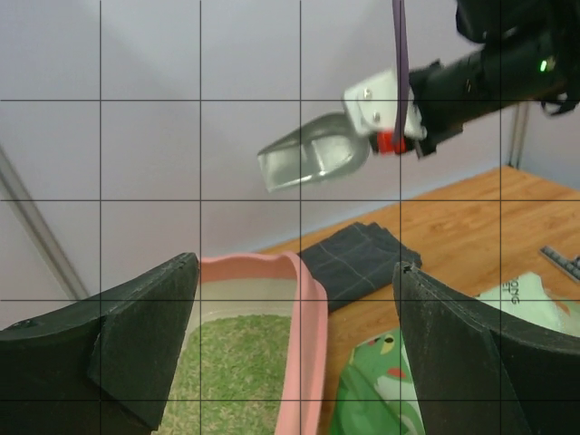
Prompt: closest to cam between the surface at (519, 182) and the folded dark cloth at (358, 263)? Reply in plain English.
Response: From the camera's viewpoint, the closer of the surface at (519, 182) and the folded dark cloth at (358, 263) is the folded dark cloth at (358, 263).

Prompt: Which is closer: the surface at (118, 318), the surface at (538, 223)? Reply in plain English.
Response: In this photo, of the surface at (118, 318) and the surface at (538, 223), the one closer to the camera is the surface at (118, 318).

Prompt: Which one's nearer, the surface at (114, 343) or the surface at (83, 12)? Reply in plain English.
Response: Between the surface at (114, 343) and the surface at (83, 12), the one closer to the camera is the surface at (114, 343).

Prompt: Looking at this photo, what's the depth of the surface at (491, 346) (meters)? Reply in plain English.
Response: The depth of the surface at (491, 346) is 0.073 m.

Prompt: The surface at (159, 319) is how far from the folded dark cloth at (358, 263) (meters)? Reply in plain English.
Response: Measured in 3D, the distance from the folded dark cloth at (358, 263) to the surface at (159, 319) is 0.621 m.

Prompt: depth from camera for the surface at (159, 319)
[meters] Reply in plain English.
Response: The surface at (159, 319) lies at roughly 0.109 m from the camera.

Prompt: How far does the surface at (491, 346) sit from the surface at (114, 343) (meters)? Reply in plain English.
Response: Taking depth into account, the surface at (114, 343) and the surface at (491, 346) are 0.084 m apart.

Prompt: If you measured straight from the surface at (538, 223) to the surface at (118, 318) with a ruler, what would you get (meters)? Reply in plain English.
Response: The estimated distance from the surface at (118, 318) to the surface at (538, 223) is 0.885 m.

